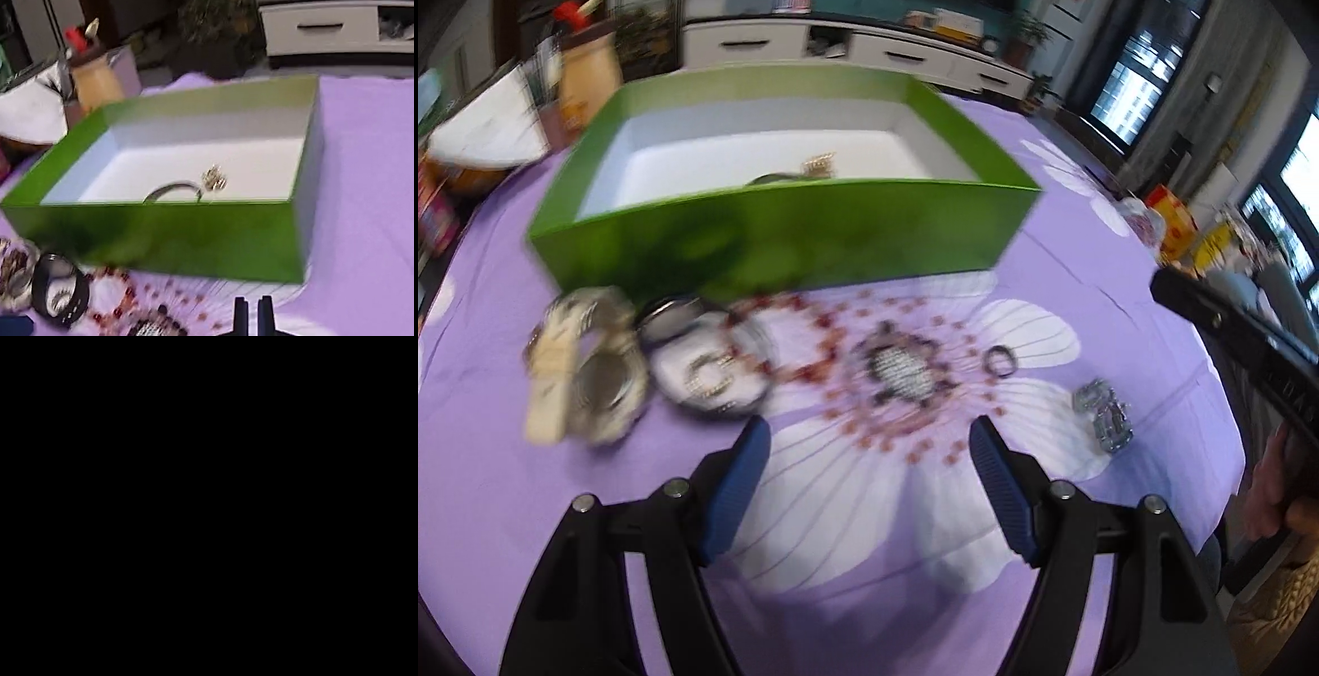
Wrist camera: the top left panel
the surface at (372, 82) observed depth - 49.3 cm
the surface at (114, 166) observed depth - 45.6 cm
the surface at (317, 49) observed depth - 177.1 cm
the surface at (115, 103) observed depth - 44.7 cm
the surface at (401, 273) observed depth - 21.4 cm
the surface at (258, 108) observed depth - 39.0 cm
